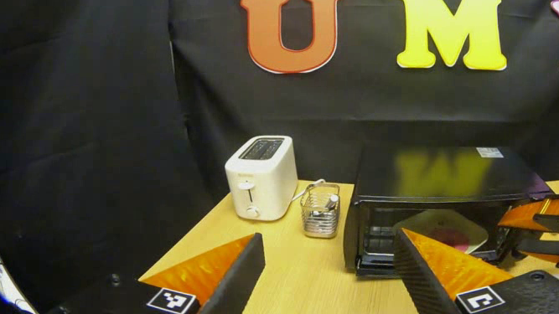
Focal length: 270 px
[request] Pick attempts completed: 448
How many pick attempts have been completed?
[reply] A total of 448 pick attempts have been completed.
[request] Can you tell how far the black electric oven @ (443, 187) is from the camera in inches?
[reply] 12.5
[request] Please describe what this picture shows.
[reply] The picture shows a white toaster, a small container and a black oven on a wooden table before a dark backdrop with colourful letters, with gripper fingers visible in the foreground.
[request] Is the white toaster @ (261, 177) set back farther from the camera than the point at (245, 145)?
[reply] no
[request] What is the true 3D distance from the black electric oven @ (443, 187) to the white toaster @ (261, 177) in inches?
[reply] 13.0
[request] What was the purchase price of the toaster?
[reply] The photo cannot show that.
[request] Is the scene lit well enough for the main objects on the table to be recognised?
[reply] Yes, the lighting is sufficient for the main objects to be recognised.
